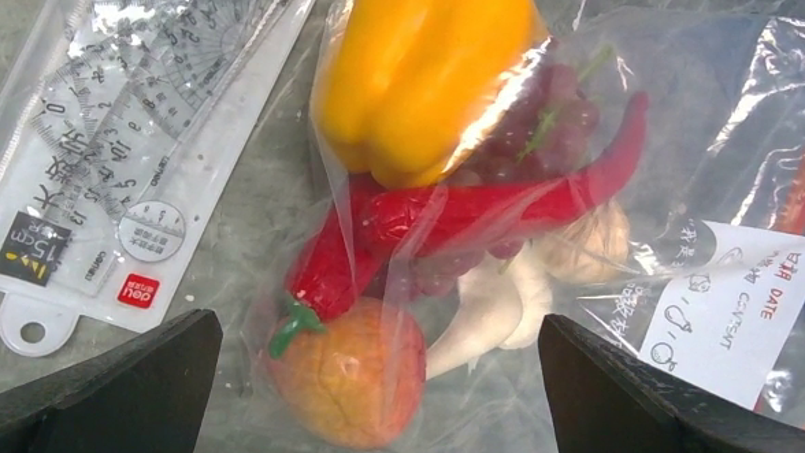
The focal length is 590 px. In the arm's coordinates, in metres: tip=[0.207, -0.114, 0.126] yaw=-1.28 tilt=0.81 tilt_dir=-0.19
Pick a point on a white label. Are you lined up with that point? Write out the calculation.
White label: pixel (730, 304)
Spot straight below the gripper: (294, 263)
Error right in the picture: about 0.164 m
Error up in the picture: about -0.019 m
Picture right, in the arm's axes = (cos(yaw), sin(yaw)) = (cos(-1.28), sin(-1.28)) = (0.287, -0.958)
Picture up, in the arm's axes = (-sin(yaw), cos(yaw)) = (0.958, 0.287)
Move = error right * picture right + error up * picture up = 0.164 * (0.287, -0.958) + (-0.019) * (0.958, 0.287) = (0.029, -0.163) m
New position = tip + move = (0.207, -0.114) + (0.029, -0.163) = (0.236, -0.277) m
Distance to move = sqrt(0.029^2 + (-0.163)^2) = 0.166 m
Lined up (within 0.02 m)? 0.166 >= 0.02, so no
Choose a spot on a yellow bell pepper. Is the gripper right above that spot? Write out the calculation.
Yellow bell pepper: pixel (444, 23)
Spot straight below the gripper: (294, 263)
Error right in the picture: about 0.042 m
Error up in the picture: about 0.082 m
Picture right, in the arm's axes = (cos(yaw), sin(yaw)) = (cos(-1.28), sin(-1.28)) = (0.287, -0.958)
Picture up, in the arm's axes = (-sin(yaw), cos(yaw)) = (0.958, 0.287)
Move = error right * picture right + error up * picture up = 0.042 * (0.287, -0.958) + 0.082 * (0.958, 0.287) = (0.091, -0.017) m
New position = tip + move = (0.207, -0.114) + (0.091, -0.017) = (0.298, -0.131) m
Distance to move = sqrt(0.091^2 + (-0.017)^2) = 0.093 m
Lined up (within 0.02 m)? 0.093 >= 0.02, so no
